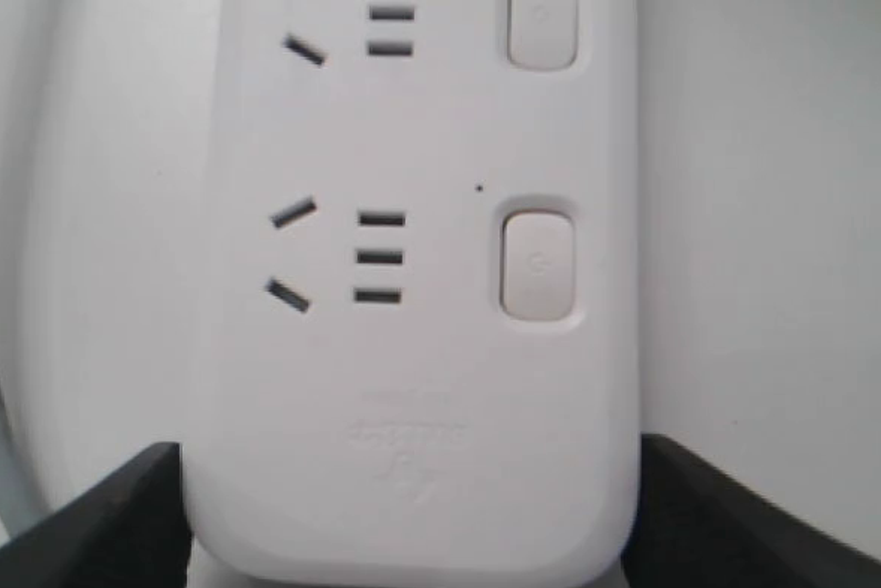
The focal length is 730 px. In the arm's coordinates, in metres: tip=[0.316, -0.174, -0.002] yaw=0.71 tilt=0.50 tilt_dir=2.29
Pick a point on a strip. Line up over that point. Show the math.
Strip: pixel (419, 374)
Going straight down, the gripper lands at: (409, 522)
Error right in the picture ≈ 0.001 m
Error up in the picture ≈ 0.023 m
Picture right, in the arm's axes = (cos(yaw), sin(yaw)) = (cos(0.71), sin(0.71)) = (0.758, 0.652)
Picture up, in the arm's axes = (-sin(yaw), cos(yaw)) = (-0.652, 0.758)
Move = error right * picture right + error up * picture up = 0.001 * (0.758, 0.652) + 0.023 * (-0.652, 0.758) = (-0.014, 0.018) m
Target = tip + move = (0.316, -0.174) + (-0.014, 0.018) = (0.302, -0.156) m
Length of the move = sqrt((-0.014)^2 + 0.018^2) = 0.023 m
Lined up before moving (within 0.02 m)? 0.023 >= 0.02, so no
